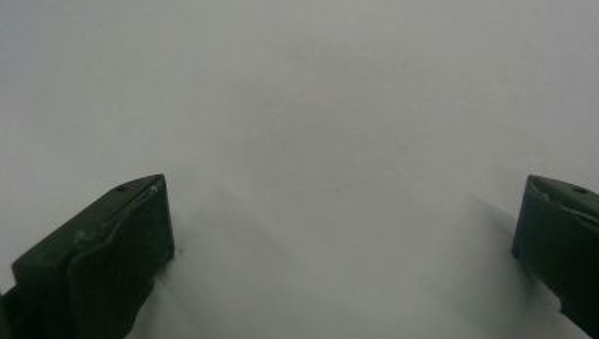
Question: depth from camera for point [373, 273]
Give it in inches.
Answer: 4.2 inches

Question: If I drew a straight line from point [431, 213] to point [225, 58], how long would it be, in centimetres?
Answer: 9.6 centimetres

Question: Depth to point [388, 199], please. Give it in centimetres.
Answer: 11.5 centimetres

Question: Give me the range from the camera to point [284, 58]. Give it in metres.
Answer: 0.137 metres

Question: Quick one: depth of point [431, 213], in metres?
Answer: 0.113 metres

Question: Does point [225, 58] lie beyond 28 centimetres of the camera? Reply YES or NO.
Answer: NO

